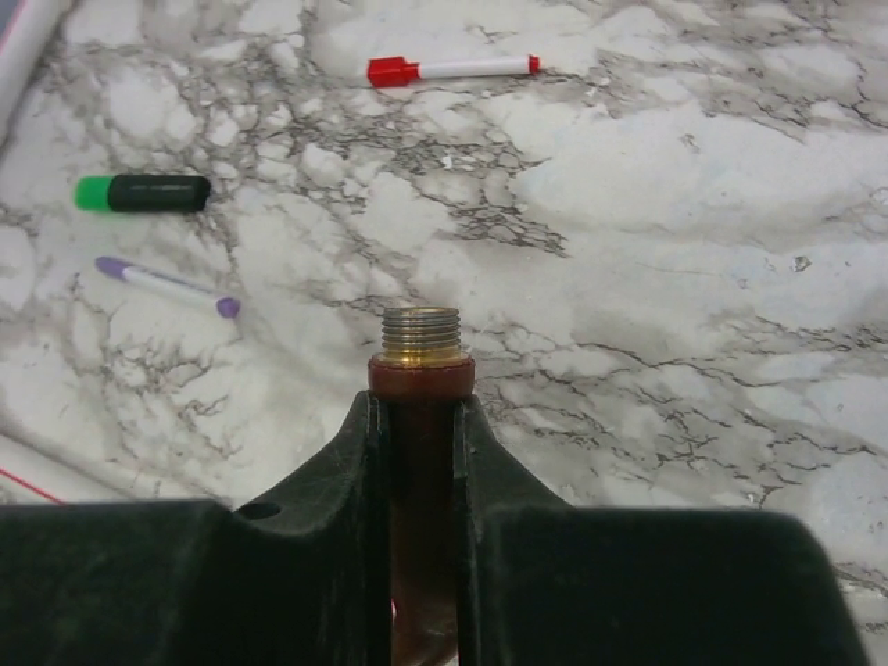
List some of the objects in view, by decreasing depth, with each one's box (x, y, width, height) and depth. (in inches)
green highlighter: [74, 175, 137, 37]; 14.2 in
purple and white pen: [94, 257, 147, 62]; 13.5 in
white tube: [123, 266, 103, 43]; 13.2 in
white tube: [0, 434, 132, 70]; 13.1 in
red and white marker: [366, 54, 175, 33]; 12.9 in
white tube: [419, 56, 111, 24]; 12.2 in

